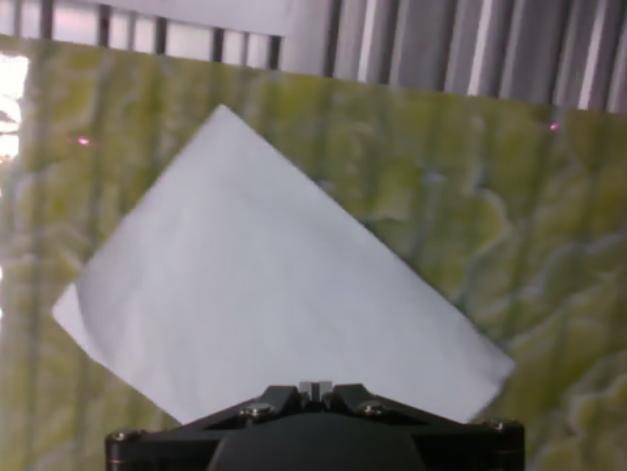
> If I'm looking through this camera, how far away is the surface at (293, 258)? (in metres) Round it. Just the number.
0.44
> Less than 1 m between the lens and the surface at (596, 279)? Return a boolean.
True
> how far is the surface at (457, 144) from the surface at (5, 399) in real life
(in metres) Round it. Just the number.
0.40
